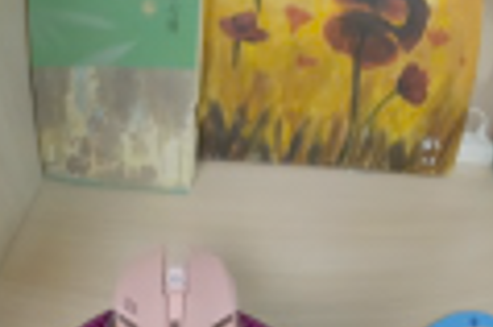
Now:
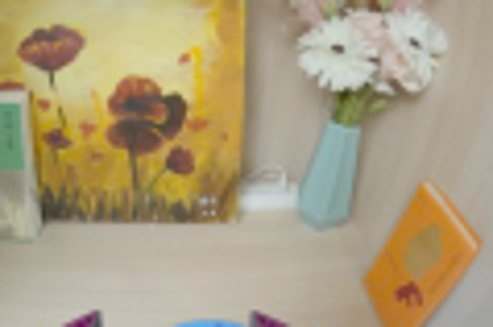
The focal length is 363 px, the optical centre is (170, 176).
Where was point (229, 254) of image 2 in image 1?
[456, 219]
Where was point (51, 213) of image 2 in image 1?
[215, 148]
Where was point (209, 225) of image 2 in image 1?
[423, 177]
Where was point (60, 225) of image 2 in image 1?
[226, 169]
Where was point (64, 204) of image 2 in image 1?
[239, 135]
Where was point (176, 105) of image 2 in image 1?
[417, 5]
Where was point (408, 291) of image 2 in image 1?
out of view
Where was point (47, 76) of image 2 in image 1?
out of view
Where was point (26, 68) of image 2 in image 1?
out of view
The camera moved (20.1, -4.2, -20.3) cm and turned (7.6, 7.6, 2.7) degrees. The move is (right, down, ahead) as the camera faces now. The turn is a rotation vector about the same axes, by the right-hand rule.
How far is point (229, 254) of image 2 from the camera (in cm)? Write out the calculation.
In image 1: (456, 219)
Lens distortion: too large to triangulate
Depth ~ 56.0 cm
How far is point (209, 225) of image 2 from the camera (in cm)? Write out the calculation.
In image 1: (423, 177)
Lens distortion: too large to triangulate
Depth ~ 61.5 cm
